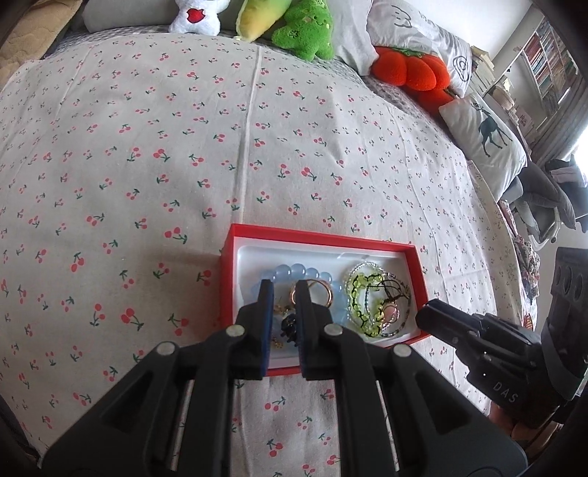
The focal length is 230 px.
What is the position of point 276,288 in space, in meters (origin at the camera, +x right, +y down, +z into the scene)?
(-0.005, 0.037, 0.144)

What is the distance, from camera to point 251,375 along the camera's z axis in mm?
65

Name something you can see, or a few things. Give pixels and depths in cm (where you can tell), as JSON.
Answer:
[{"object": "gold ring", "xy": [312, 290]}, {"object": "green bead bracelet", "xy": [358, 294]}, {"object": "bookshelf", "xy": [548, 62]}, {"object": "red box", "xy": [316, 237], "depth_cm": 16.1}, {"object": "blue bead bracelet", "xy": [305, 272]}]

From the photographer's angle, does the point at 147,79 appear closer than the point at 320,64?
Yes

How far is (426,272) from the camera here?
266 millimetres

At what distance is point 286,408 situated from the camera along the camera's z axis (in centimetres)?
14.1

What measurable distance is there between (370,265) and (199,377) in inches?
6.72

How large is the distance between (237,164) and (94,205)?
146 millimetres

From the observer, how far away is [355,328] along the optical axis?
15.4 cm

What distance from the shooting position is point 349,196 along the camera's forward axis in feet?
0.827

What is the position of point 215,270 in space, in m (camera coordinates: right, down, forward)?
(-0.053, 0.030, 0.170)

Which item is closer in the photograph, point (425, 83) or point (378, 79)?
point (425, 83)

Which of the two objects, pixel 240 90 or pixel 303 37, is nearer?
pixel 240 90

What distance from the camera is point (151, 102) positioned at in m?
0.210

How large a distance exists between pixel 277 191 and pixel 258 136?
0.257 feet

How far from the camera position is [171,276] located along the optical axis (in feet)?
0.499

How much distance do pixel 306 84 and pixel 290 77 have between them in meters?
0.027

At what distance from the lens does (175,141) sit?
0.200 metres
